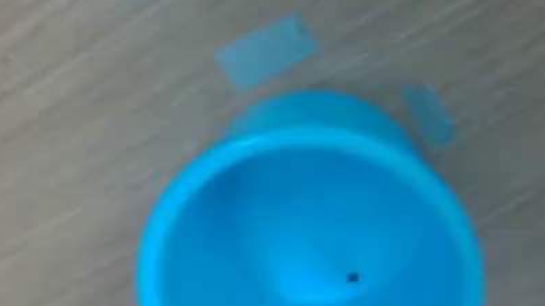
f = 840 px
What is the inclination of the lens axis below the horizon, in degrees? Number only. 70
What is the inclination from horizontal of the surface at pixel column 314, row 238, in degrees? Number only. 2
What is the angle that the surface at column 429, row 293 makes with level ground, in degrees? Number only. 87
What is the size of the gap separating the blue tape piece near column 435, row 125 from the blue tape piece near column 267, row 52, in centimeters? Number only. 3.4
